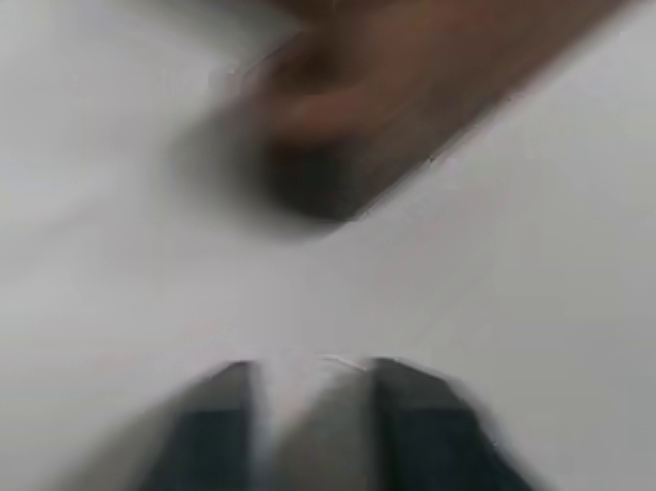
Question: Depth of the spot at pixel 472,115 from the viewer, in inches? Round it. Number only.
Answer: 6

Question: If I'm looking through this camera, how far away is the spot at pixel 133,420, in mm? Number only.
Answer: 105

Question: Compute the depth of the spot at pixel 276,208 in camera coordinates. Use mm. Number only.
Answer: 136

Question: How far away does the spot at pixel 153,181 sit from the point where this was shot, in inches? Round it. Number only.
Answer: 5

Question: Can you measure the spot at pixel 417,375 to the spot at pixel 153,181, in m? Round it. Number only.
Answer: 0.07

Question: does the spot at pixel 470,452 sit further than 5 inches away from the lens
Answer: No

